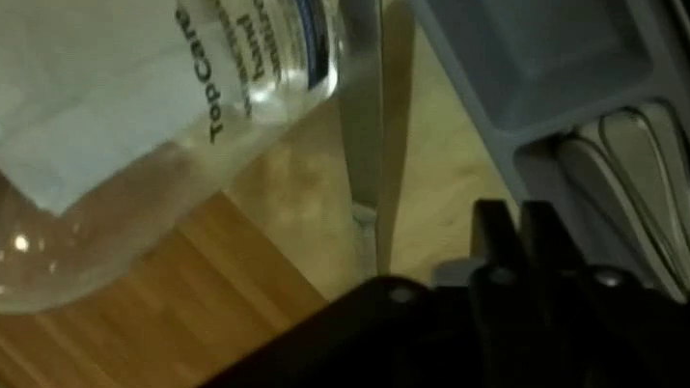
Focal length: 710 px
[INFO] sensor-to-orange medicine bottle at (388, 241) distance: Not in this picture
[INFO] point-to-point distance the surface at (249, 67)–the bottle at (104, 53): 52 mm
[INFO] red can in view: No
